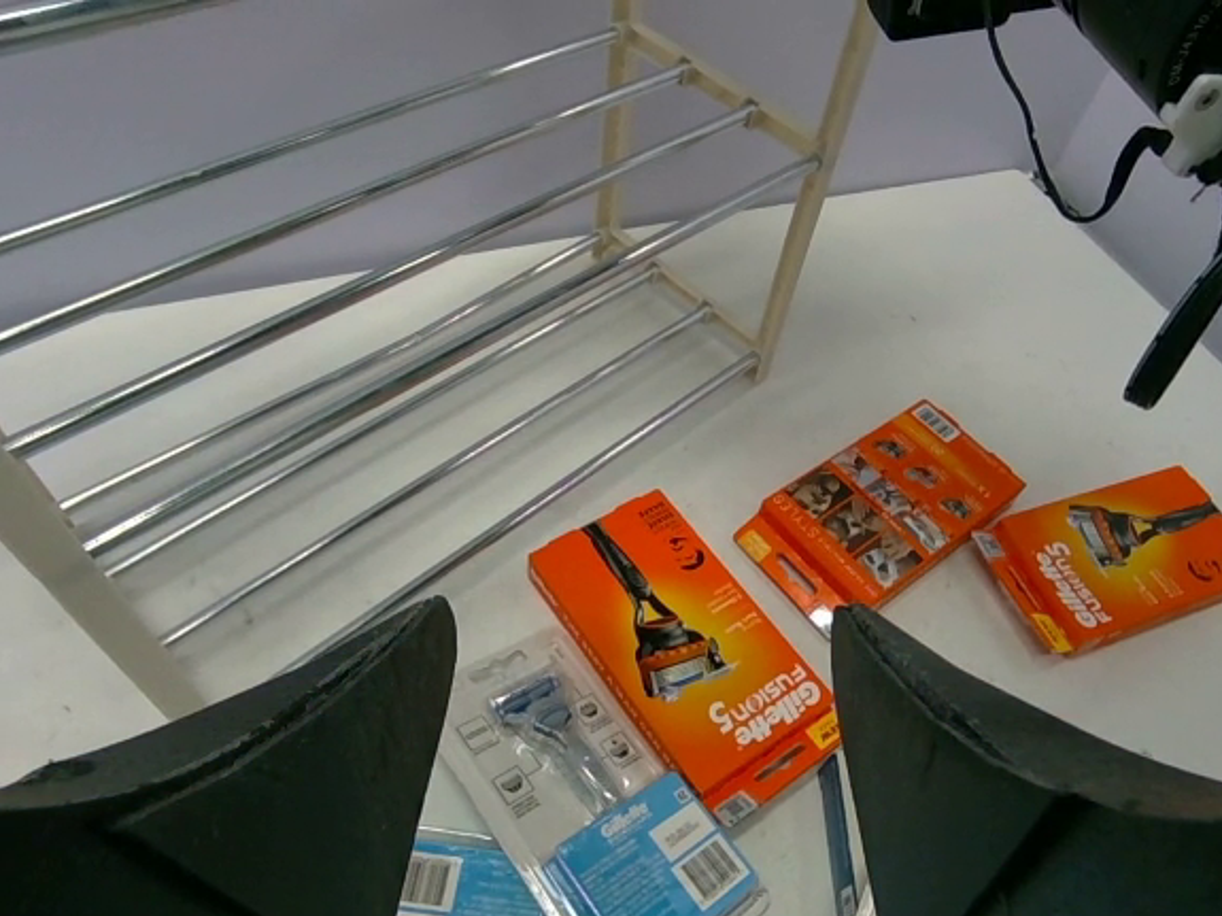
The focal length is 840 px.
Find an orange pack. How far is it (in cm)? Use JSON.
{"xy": [713, 685], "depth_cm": 47.2}
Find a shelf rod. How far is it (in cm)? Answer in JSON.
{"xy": [160, 190], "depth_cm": 40.3}
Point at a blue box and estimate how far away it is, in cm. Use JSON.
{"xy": [651, 876], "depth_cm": 39.9}
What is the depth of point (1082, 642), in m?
0.523
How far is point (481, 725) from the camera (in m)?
0.444
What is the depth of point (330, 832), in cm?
9.5
